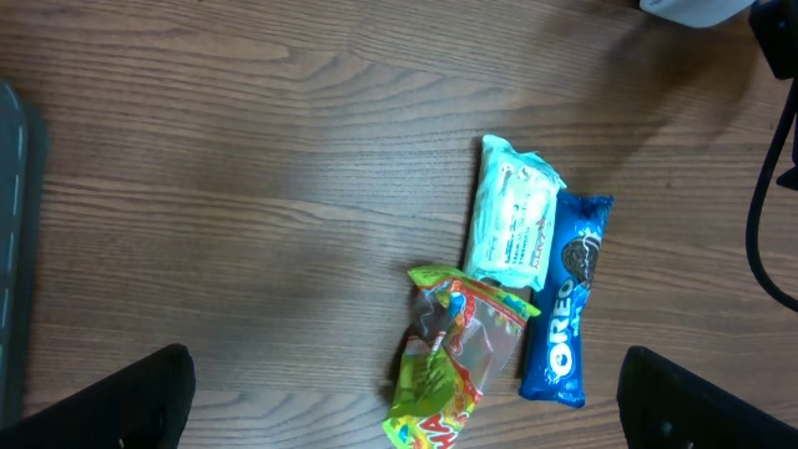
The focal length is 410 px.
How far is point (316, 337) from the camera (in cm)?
34.3
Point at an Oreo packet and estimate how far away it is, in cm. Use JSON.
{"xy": [552, 369], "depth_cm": 35.2}
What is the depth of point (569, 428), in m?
0.398
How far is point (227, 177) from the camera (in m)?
0.322
